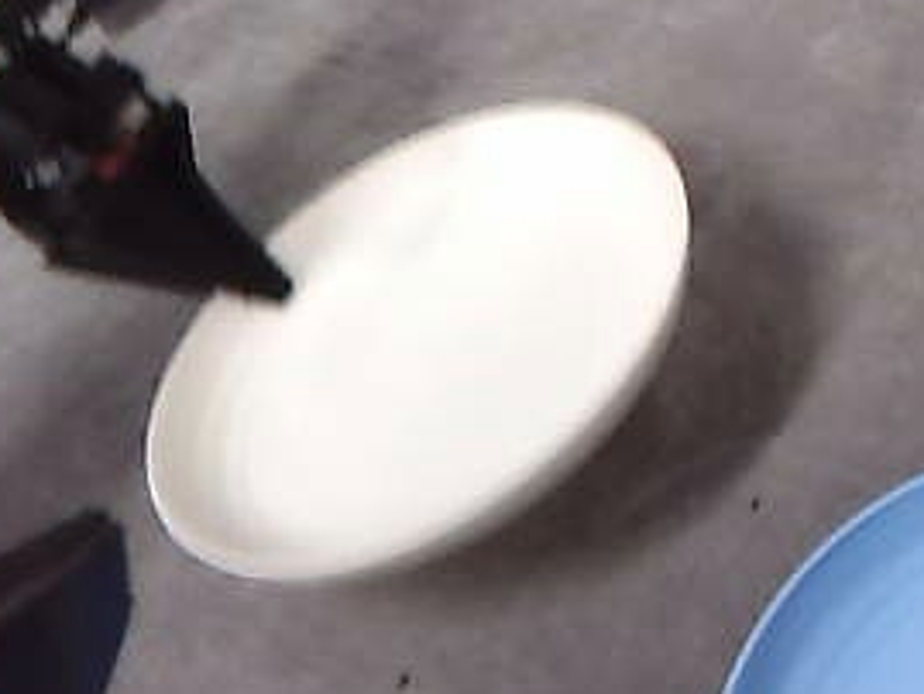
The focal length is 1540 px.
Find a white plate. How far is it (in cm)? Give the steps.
Position in the image: (472, 324)
Endpoints: (178, 543), (667, 153)
Size in the image = sqrt((667 - 178)**2 + (543 - 153)**2) = 625 px
Actual size ~ 19.6 cm
Distance = focal length * actual size / size in the image = 1540 * 19.6 / 625 = 48.3 cm
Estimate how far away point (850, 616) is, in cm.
42.5
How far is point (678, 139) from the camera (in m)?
0.605
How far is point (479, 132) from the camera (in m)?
0.573
